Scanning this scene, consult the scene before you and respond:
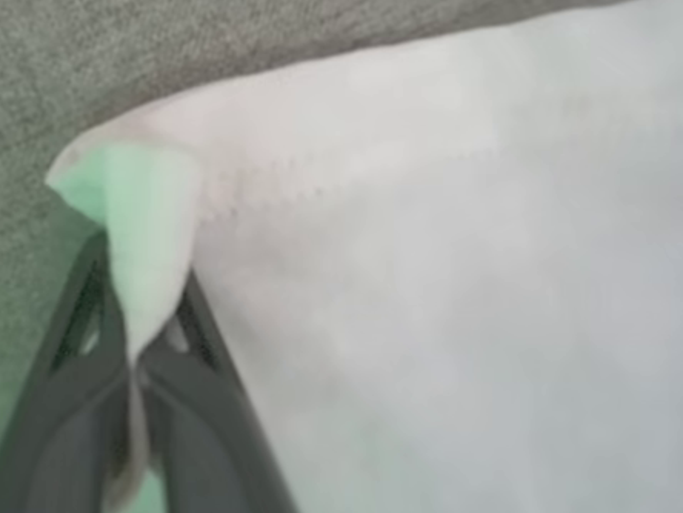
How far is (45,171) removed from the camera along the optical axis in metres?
0.115

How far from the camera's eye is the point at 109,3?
0.118 metres

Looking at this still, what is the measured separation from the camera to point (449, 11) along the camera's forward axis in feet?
0.466

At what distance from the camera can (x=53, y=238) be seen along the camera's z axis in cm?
11.4

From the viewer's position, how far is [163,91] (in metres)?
0.121

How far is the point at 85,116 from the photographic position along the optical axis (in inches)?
4.57
